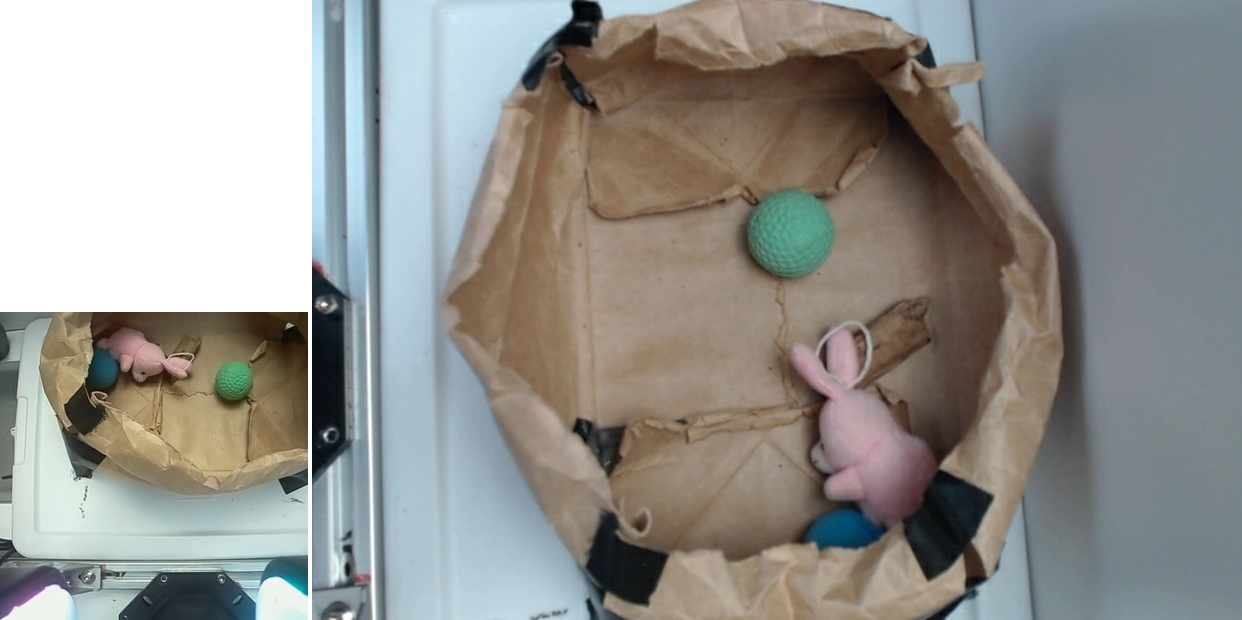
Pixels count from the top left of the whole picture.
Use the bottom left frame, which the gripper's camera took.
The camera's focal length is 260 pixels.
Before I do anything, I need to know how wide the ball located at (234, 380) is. approx. 39 millimetres
